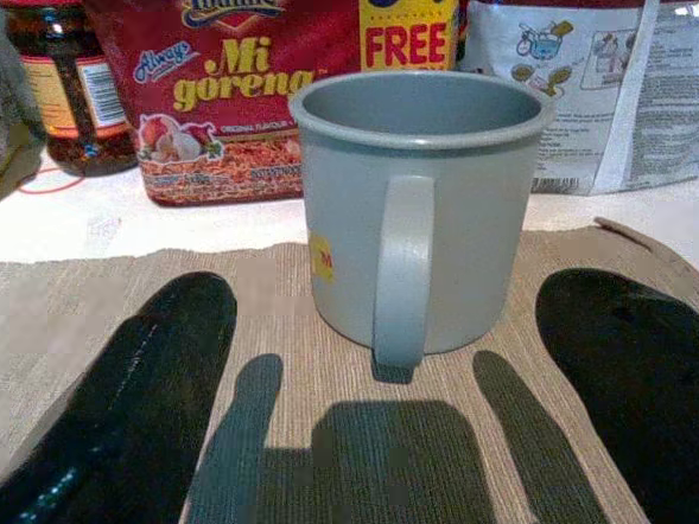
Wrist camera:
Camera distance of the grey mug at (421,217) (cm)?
It's roughly 11.7 cm from the lens.
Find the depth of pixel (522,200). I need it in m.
Roughly 0.149 m.
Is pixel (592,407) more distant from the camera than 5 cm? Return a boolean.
true
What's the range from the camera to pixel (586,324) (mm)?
I'd estimate 86 mm.
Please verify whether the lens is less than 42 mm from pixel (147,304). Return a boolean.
false
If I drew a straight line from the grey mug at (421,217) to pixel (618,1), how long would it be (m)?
I'd say 0.175 m.
